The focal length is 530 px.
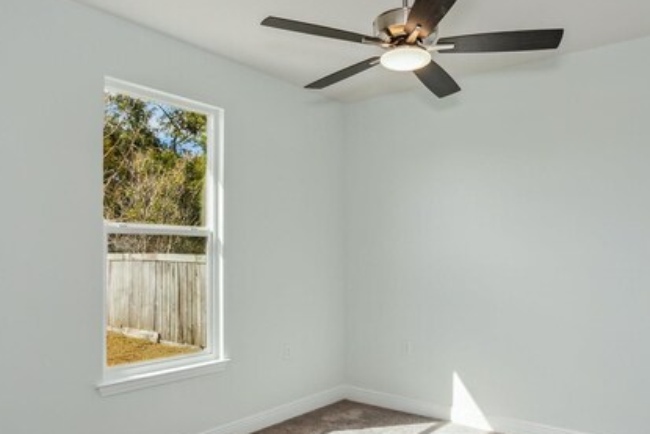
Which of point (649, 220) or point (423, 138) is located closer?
point (649, 220)

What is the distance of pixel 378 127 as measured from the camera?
14.8 ft

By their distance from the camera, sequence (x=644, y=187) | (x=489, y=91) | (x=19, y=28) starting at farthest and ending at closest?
(x=489, y=91)
(x=644, y=187)
(x=19, y=28)

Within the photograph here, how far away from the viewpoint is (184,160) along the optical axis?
353 centimetres

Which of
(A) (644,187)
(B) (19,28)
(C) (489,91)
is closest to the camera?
(B) (19,28)

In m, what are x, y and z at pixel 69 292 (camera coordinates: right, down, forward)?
(-1.34, 0.40, 2.80)

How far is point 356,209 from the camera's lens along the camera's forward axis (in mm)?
4613

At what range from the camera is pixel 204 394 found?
342cm

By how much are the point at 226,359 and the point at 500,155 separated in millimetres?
2401

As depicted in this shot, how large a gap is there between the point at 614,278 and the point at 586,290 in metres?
0.19

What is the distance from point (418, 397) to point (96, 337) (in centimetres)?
245

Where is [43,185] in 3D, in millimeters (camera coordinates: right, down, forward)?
(-1424, -153, 2737)

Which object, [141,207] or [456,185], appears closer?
[141,207]

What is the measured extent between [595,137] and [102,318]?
3.19 m

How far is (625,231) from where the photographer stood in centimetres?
324

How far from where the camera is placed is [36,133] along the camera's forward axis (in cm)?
273

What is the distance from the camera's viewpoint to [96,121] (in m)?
2.97

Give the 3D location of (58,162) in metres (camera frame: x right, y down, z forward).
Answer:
(-1.38, -0.28, 2.81)

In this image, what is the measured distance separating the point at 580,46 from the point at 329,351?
293 centimetres

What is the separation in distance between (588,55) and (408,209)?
1647mm

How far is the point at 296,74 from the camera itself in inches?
157

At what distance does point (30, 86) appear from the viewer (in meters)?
2.72

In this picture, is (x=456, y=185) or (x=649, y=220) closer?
(x=649, y=220)
